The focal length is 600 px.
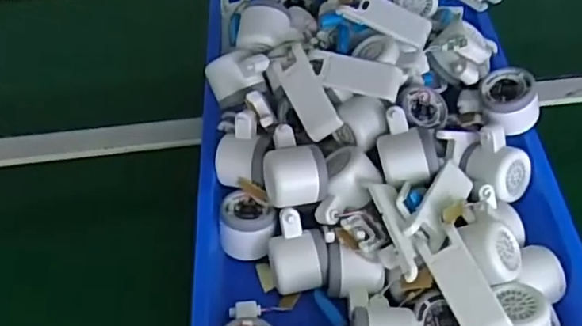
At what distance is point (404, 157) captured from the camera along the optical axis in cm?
59.3

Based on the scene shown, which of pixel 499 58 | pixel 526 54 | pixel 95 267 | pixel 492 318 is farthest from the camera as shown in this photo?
pixel 526 54

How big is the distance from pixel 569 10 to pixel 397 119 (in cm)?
75.0

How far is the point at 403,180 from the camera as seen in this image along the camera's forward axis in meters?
0.59

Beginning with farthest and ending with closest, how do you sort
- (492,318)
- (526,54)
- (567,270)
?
1. (526,54)
2. (567,270)
3. (492,318)

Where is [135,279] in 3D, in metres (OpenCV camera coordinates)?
(-0.164, 0.123, 0.630)

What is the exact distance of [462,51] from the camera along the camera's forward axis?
669mm

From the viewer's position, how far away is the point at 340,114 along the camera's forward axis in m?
0.63

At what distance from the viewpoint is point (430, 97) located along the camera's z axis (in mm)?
655

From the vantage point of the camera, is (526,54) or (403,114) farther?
(526,54)

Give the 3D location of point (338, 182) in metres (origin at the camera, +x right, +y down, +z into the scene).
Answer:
(0.048, 0.019, 0.596)

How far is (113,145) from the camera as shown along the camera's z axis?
2.400ft

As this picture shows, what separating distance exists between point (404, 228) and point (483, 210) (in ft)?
0.28

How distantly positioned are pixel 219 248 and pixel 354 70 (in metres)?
0.24

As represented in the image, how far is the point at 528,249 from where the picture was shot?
1.947 ft

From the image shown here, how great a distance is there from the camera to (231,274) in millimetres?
622

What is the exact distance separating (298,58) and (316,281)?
0.24 metres

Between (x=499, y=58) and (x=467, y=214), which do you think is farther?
(x=499, y=58)

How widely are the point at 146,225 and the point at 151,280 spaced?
64 millimetres

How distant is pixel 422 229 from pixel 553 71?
0.82m

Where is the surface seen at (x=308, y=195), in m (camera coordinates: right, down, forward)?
(0.017, 0.032, 0.587)

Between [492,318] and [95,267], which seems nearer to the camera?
[492,318]

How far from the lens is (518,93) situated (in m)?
0.64
